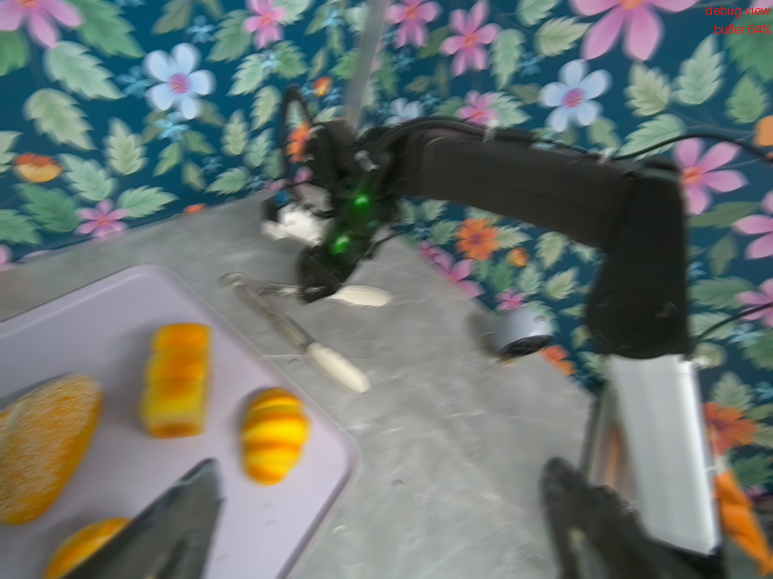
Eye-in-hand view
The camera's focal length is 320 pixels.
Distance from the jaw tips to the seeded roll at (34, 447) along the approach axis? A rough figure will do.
120 mm.

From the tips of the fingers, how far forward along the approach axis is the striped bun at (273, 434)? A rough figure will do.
173 mm.

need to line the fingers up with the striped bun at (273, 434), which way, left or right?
Left.

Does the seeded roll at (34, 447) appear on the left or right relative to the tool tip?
Left.

